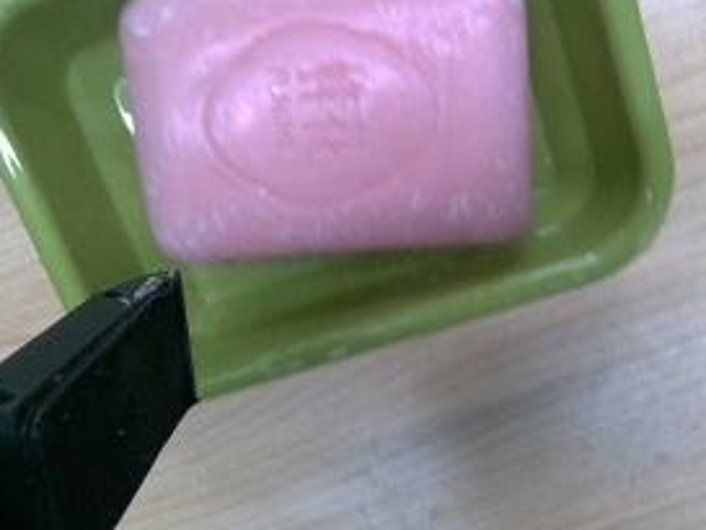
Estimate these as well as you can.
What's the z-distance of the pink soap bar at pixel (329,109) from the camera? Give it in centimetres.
10.3 centimetres
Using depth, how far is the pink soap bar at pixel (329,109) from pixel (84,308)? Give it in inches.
2.1 inches
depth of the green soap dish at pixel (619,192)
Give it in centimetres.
11.0 centimetres
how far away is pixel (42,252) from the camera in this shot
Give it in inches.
4.8 inches
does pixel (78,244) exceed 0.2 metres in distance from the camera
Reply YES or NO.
NO
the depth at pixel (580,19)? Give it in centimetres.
10.6 centimetres
